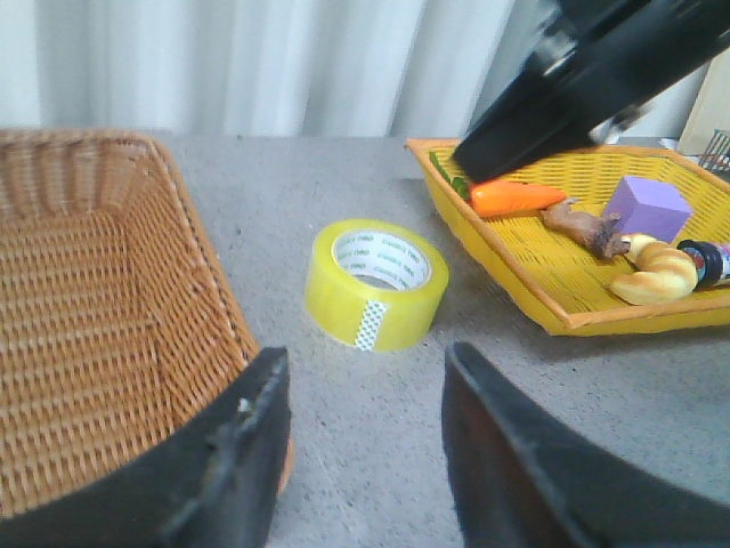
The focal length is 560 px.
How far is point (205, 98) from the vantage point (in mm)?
636

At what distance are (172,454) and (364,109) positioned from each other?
685 mm

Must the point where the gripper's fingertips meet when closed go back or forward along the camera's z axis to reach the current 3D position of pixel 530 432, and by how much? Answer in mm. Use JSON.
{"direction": "back", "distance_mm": 38}

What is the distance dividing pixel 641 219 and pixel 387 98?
1.100 ft

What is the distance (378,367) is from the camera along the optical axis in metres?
0.410

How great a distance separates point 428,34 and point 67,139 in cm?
44.3

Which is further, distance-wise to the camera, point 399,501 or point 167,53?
point 167,53

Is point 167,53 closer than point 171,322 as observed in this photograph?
No

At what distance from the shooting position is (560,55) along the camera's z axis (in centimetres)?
24.3

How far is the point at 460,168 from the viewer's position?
289mm

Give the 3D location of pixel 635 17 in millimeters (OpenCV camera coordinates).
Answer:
(109, -95, 230)

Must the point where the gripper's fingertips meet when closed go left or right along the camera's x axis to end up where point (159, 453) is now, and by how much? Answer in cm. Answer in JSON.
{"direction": "left", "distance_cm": 2.5}

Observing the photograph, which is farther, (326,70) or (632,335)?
(326,70)

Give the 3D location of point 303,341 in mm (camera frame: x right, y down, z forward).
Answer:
(-45, 66, 411)

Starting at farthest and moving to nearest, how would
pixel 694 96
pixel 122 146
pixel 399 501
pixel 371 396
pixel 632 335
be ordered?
1. pixel 694 96
2. pixel 632 335
3. pixel 122 146
4. pixel 371 396
5. pixel 399 501

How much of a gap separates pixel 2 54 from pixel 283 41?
271 mm

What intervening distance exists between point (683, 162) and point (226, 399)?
0.759m

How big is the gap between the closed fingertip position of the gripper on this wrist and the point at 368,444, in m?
0.254

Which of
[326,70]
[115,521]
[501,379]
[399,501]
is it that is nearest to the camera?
[115,521]

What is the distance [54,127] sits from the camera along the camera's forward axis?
1.885ft

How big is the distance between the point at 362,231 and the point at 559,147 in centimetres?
22.9

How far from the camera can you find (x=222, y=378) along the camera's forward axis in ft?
0.998

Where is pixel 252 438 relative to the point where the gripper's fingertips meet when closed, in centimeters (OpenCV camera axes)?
(-1.6, -0.6, -3.6)

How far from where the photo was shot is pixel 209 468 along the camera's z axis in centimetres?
6.7

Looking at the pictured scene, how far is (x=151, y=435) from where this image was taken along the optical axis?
30.7cm

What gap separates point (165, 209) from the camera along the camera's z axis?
0.402 metres

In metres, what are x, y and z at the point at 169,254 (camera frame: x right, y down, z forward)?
(-0.131, 0.002, 0.377)
